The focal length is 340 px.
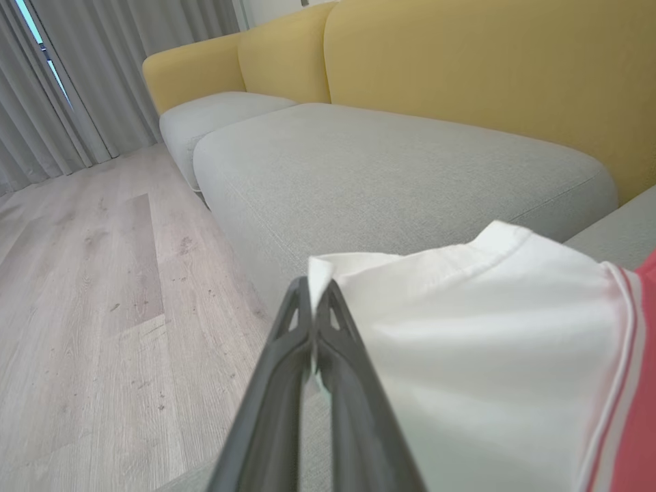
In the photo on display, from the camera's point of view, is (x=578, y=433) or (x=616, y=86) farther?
(x=616, y=86)

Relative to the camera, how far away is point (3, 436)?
66.6 centimetres

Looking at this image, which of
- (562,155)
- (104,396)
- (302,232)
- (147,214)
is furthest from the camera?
(147,214)

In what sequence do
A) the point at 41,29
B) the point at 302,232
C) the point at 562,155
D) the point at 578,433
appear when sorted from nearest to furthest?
1. the point at 578,433
2. the point at 302,232
3. the point at 562,155
4. the point at 41,29

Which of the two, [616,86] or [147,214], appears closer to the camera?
[616,86]

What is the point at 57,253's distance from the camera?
1.421m

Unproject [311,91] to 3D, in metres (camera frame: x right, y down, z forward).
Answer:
(-0.074, -0.666, 1.468)

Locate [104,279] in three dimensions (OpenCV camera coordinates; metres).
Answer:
(-0.810, 0.122, 1.156)

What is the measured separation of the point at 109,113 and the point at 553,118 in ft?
10.401

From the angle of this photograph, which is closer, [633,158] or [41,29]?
[633,158]

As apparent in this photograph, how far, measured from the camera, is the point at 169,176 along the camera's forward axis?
2.054 meters

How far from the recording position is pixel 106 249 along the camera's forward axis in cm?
135.3

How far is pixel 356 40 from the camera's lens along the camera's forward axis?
1.116m

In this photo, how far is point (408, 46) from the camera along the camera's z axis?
0.923 metres

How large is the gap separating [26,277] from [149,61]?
157.1 cm

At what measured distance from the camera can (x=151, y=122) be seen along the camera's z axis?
2875 millimetres

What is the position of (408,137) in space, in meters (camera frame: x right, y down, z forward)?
(0.163, -0.222, 0.703)

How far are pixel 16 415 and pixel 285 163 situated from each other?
86.9cm

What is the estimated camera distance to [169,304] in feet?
3.194

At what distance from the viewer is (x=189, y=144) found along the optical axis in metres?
1.329

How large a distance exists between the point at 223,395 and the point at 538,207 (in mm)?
663

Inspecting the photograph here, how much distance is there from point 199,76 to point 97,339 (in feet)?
6.199

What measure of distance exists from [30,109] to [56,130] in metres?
0.210
